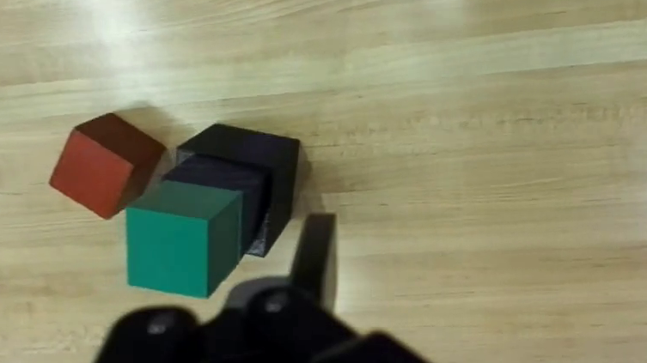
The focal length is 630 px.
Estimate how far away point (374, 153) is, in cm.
46.4
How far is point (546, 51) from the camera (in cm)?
42.5
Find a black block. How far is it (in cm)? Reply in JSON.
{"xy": [262, 150], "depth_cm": 42.9}
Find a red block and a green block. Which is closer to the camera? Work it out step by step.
Red block: at (109, 157), depth ≈ 43.6 cm
Green block: at (186, 214), depth ≈ 32.1 cm
Depths: 32.1 < 43.6
Closer: green block
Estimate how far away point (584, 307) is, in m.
0.478
